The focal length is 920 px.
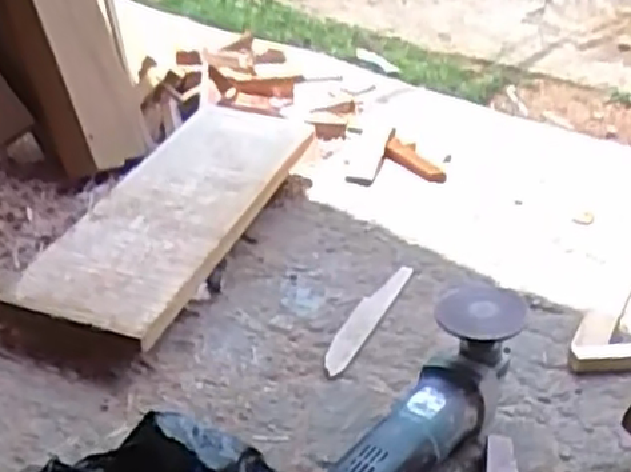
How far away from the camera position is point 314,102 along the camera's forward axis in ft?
4.915

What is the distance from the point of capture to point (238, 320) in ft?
3.327

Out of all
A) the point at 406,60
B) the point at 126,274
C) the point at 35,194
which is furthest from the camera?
the point at 406,60

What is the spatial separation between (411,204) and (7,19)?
0.561 m

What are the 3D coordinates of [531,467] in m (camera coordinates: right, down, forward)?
(0.201, 0.215, 0.827)

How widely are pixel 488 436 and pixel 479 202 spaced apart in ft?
1.557

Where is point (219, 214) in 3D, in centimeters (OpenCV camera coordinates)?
(-11.0, -2.4, 106.8)

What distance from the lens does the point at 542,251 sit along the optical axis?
1171 millimetres

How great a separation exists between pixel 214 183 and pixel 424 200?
0.974ft

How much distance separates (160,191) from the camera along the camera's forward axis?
1113mm

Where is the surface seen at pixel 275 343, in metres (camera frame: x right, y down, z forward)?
(-0.043, 0.116, 0.981)

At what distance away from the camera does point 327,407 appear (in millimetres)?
893

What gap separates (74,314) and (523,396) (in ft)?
1.517

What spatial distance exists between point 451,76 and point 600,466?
126.1 centimetres

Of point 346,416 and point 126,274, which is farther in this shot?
point 126,274

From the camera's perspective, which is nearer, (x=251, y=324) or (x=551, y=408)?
(x=551, y=408)

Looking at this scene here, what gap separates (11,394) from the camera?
2.855 feet

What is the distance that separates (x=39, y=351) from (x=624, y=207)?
2.719 ft

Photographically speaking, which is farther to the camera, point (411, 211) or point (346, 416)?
point (411, 211)

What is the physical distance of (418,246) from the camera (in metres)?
1.180

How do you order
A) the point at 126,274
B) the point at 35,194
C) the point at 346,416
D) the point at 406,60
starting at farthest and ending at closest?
the point at 406,60
the point at 35,194
the point at 126,274
the point at 346,416

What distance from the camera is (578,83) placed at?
2065 millimetres

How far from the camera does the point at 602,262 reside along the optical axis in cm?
119.8
